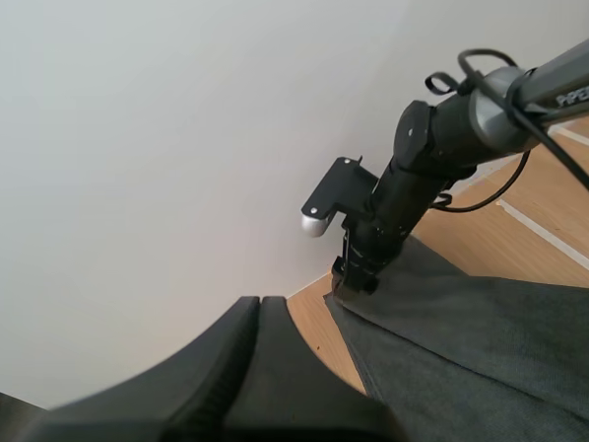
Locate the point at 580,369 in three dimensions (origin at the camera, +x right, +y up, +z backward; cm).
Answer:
(28.3, -14.7, -37.3)

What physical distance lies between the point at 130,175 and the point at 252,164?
0.479 feet

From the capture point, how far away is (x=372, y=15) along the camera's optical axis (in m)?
0.428

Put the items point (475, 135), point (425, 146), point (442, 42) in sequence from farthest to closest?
point (442, 42), point (425, 146), point (475, 135)

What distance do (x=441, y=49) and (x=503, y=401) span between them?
412mm

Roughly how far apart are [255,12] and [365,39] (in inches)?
5.25

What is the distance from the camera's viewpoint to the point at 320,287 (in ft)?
2.038

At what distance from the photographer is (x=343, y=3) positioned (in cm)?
41.3

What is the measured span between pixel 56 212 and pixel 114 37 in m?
0.215

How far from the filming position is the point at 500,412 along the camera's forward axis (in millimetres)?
383

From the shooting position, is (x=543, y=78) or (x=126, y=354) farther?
(x=126, y=354)

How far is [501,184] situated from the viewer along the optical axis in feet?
1.917

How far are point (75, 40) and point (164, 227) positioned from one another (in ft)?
0.764

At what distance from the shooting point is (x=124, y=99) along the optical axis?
40.5cm

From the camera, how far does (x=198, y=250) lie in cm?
54.1

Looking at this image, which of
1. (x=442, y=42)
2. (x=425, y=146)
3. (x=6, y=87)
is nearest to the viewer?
(x=425, y=146)

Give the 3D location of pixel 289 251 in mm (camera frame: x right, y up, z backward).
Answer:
(-8, -46, -587)

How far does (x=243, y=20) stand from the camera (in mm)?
395

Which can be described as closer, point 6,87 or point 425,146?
point 425,146

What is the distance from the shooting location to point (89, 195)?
45.4cm

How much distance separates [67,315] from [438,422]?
1.631ft

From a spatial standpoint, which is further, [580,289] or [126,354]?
[126,354]

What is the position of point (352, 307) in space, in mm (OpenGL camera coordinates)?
(84, -125, -557)
